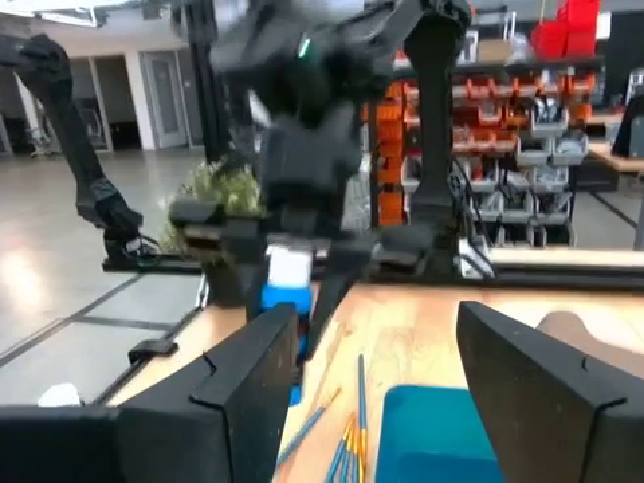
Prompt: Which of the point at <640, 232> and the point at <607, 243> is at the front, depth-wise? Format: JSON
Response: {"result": "point at <640, 232>"}

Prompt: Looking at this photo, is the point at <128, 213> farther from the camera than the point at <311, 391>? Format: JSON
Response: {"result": true}

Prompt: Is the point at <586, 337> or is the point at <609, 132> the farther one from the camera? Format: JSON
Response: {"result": "point at <609, 132>"}

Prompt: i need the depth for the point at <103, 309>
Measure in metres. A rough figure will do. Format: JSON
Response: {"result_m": 2.5}

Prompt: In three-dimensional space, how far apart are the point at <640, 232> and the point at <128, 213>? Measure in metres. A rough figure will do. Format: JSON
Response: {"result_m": 2.5}

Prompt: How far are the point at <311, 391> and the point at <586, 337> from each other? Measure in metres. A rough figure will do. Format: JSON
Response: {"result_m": 0.3}

